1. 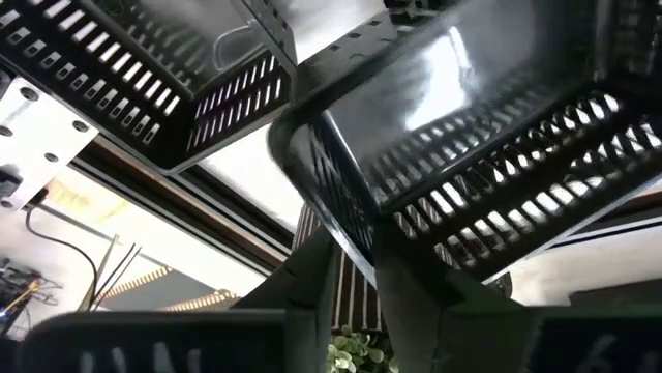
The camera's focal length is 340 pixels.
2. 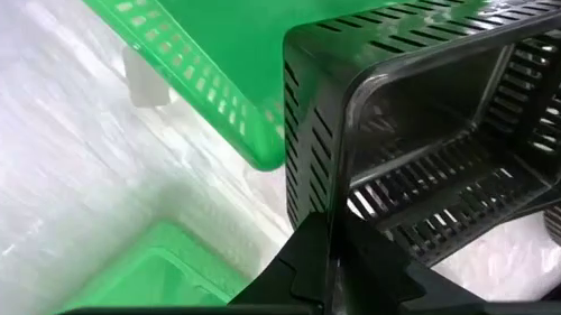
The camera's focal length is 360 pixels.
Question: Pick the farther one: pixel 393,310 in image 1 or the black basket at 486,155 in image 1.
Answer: the black basket at 486,155 in image 1

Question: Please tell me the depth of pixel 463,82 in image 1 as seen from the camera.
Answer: around 14.6 cm

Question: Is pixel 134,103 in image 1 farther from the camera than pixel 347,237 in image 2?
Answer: yes

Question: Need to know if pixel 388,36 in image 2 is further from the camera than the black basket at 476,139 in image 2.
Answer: no

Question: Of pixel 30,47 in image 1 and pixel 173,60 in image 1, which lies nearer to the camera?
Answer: pixel 30,47 in image 1

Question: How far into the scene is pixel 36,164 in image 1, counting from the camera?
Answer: around 26.0 cm

